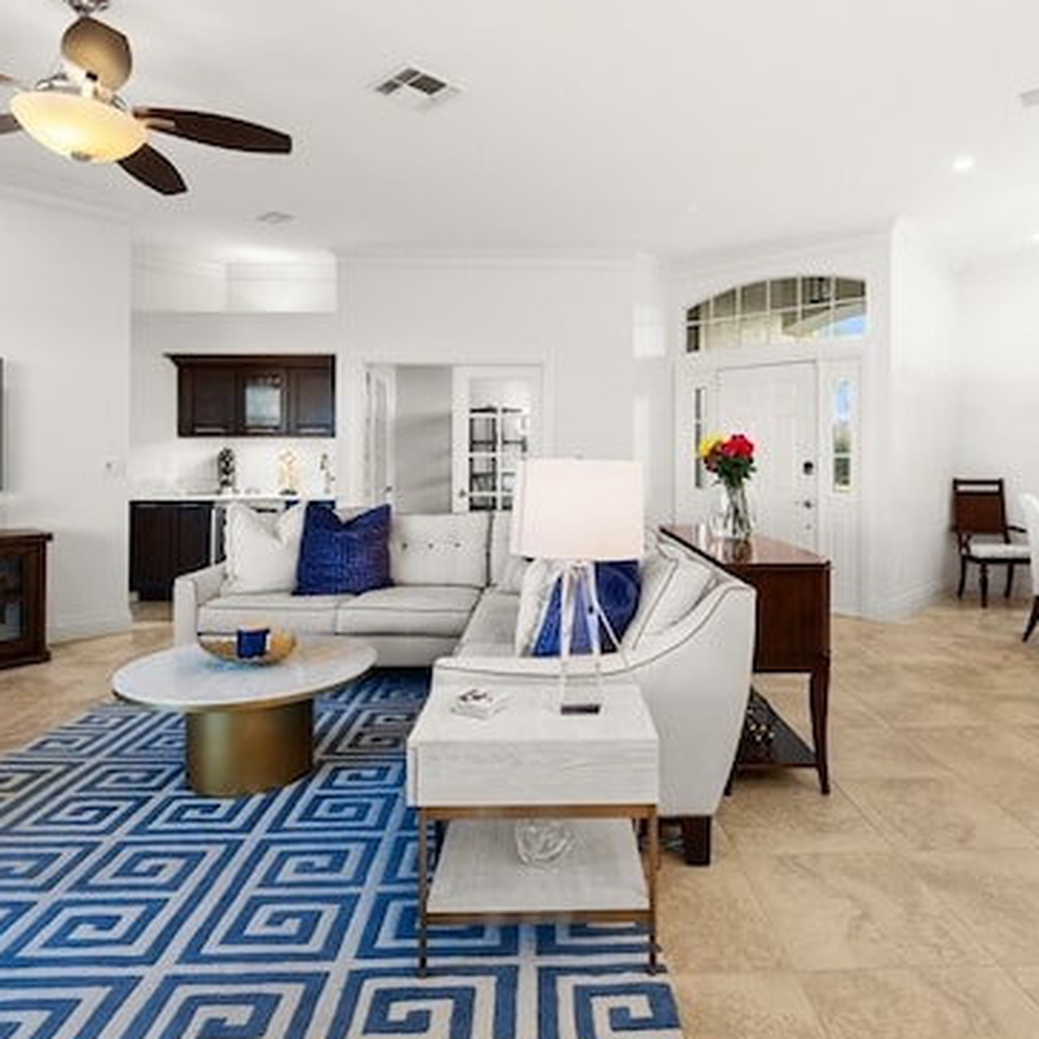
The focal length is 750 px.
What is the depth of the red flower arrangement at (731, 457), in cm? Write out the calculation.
Edge pixels: (699, 459), (755, 459)
Real size: about 24.2 cm
Size in the image = 755 - 699 = 56 px
Distance from the camera = focal length * real size / size in the image = 750 * 24.2 / 56 = 324.1 cm
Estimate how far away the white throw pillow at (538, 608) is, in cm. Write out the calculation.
Edge pixels: (546, 561), (515, 655)
Real size: about 36.5 cm
Size in the image = sqrt((546 - 515)^2 + (655 - 561)^2) = 99 px
Distance from the camera = focal length * real size / size in the image = 750 * 36.5 / 99 = 276.5 cm
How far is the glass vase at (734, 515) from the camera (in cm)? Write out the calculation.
Edge pixels: (725, 483), (725, 539)
Real size: about 24.5 cm
Size in the image = 539 - 483 = 56 px
Distance from the camera = focal length * real size / size in the image = 750 * 24.5 / 56 = 328.1 cm
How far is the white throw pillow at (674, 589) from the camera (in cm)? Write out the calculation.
Edge pixels: (692, 555), (629, 646)
Real size: about 36.1 cm
Size in the image = sqrt((692 - 629)^2 + (646 - 555)^2) = 111 px
Distance from the camera = focal length * real size / size in the image = 750 * 36.1 / 111 = 243.9 cm
